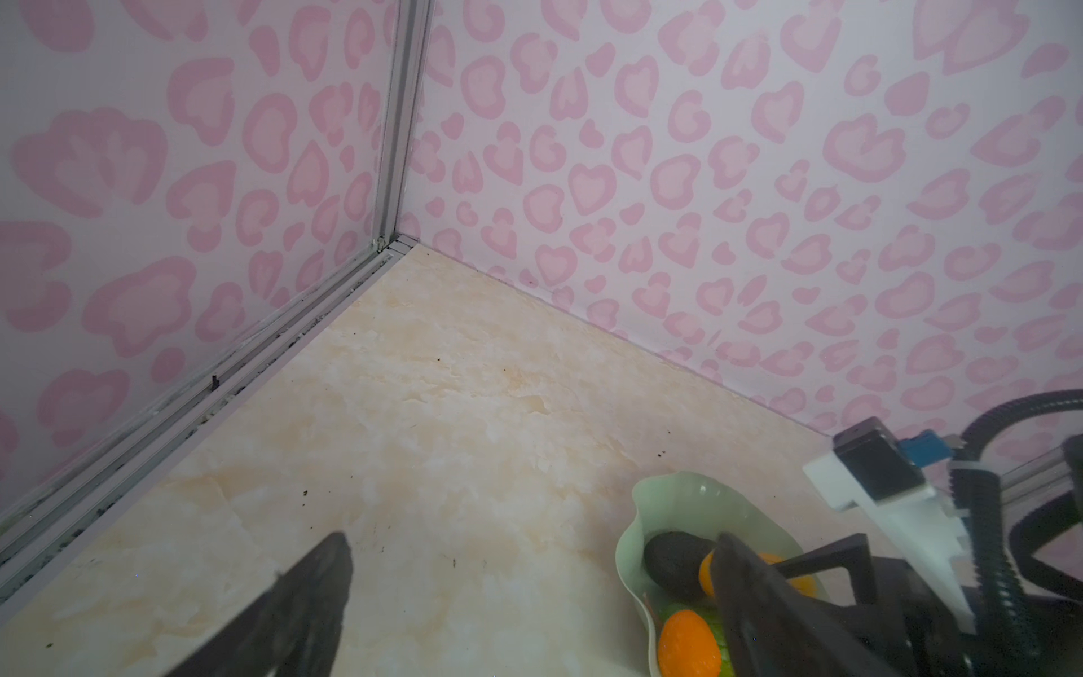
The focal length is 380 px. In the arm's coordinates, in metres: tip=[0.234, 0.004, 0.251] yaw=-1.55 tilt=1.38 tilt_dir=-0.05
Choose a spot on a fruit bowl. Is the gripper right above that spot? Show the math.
Fruit bowl: pixel (682, 501)
Spot straight below the gripper: below the image
Offset right in the image ≈ 0.250 m
Offset up in the image ≈ 0.166 m
Image right, in the arm's axes = (cos(yaw), sin(yaw)) = (cos(-1.55), sin(-1.55)) = (0.021, -1.000)
Image up, in the arm's axes = (-sin(yaw), cos(yaw)) = (1.000, 0.021)
Move = offset right × image right + offset up × image up = 0.250 × (0.021, -1.000) + 0.166 × (1.000, 0.021) = (0.171, -0.247) m
Target = tip + move = (0.234, 0.004) + (0.171, -0.247) = (0.405, -0.243) m
Distance to move = √(0.171² + (-0.247)²) = 0.300 m
Lined up (within 0.02 m)? 0.300 ≥ 0.02, so no
